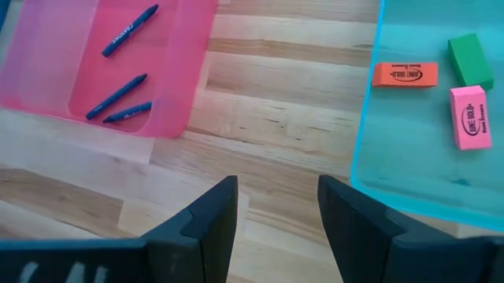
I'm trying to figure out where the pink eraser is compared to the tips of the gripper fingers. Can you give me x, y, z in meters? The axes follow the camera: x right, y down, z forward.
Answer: (0.156, -0.053, 0.091)
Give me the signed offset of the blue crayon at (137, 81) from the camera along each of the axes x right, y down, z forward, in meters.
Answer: (-0.136, -0.070, 0.289)
